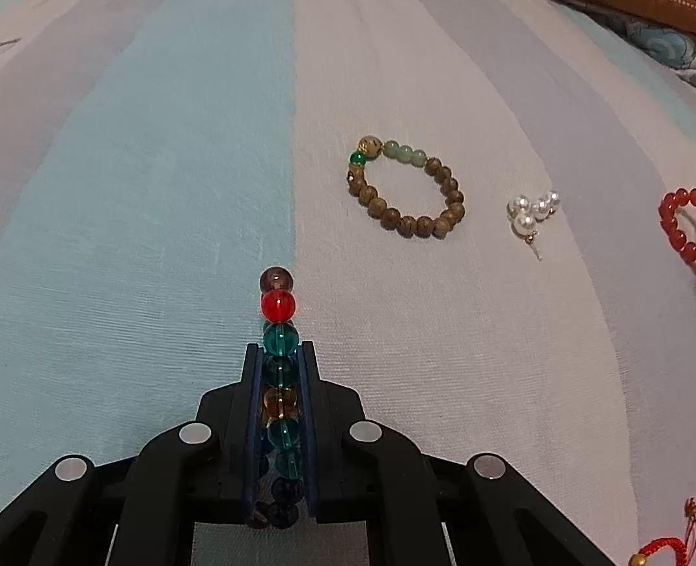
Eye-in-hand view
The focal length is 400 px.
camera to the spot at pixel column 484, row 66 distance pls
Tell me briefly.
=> The depth of the spot at pixel column 484, row 66 is 293 mm.
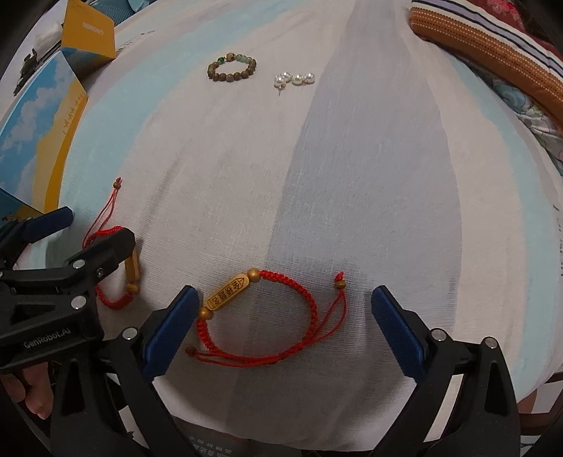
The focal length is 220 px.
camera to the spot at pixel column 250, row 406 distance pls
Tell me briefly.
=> The depth of the spot at pixel column 250, row 406 is 96 mm.
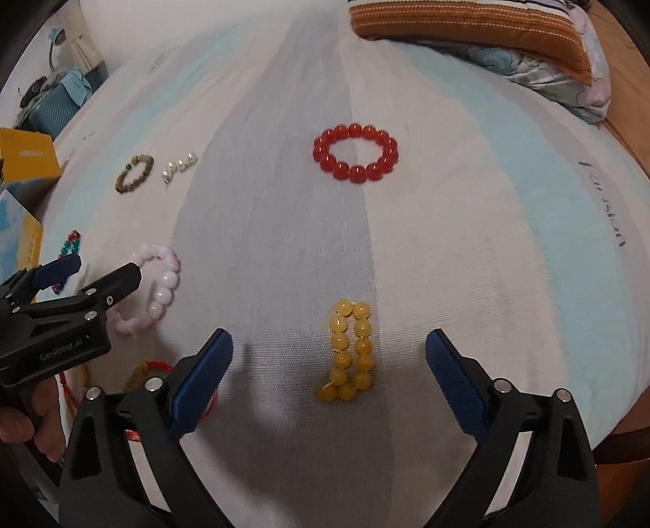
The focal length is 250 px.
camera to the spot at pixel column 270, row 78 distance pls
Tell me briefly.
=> The depth of the spot at pixel column 270, row 78 is 313 mm.
